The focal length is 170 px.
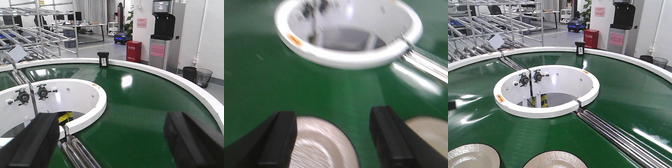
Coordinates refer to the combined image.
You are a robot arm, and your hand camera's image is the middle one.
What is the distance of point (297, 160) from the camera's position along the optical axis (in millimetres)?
353

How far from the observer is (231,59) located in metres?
0.560

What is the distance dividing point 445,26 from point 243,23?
90.4cm

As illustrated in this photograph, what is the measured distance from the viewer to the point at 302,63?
0.572 m

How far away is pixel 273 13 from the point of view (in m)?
0.790

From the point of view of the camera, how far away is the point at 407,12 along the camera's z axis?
2.643ft

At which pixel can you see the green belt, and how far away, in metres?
(259, 87), 0.494 metres

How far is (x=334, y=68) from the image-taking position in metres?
0.566

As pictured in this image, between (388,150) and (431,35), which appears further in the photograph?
(431,35)

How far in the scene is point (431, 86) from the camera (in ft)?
1.810

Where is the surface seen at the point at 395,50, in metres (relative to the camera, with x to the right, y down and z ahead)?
(0.219, -0.091, 0.602)

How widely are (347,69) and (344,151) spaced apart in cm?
27.6

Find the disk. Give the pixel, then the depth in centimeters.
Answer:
(318, 150), 36.3 centimeters

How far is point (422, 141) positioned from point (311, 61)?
51.2 cm

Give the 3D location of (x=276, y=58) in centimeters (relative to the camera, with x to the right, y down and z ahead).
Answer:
(-18.7, -6.3, 58.1)

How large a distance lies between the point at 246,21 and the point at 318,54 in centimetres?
38.8

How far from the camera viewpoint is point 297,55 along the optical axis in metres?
0.594

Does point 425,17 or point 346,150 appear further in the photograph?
point 425,17

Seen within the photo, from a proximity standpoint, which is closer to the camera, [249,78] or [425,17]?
[249,78]
